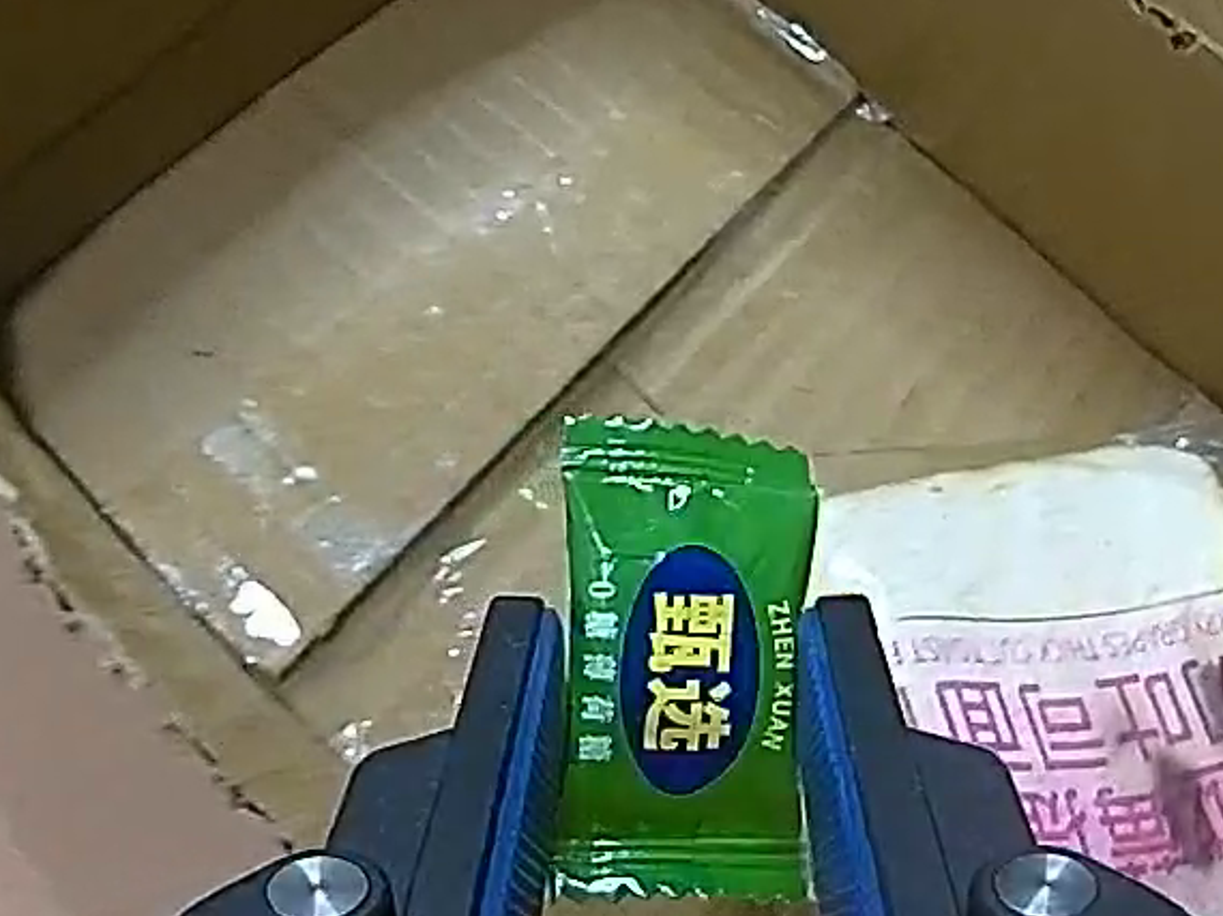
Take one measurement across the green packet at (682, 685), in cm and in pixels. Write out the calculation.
Real size ≈ 4.4 cm
Edges: (678, 893), (689, 428)
Apparent size = sqrt((689 - 678)^2 + (893 - 428)^2) = 465 px
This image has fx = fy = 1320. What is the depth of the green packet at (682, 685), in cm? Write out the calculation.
Depth = focal length * real size / apparent size = 1320 * 4.4 / 465 = 12.5 cm
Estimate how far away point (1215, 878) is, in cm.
14.1
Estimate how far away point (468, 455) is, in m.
0.204
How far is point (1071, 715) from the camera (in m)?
0.154
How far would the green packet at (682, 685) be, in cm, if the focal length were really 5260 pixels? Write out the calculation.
Depth = focal length * real size / apparent size = 5260 * 4.4 / 465 = 49.8 cm
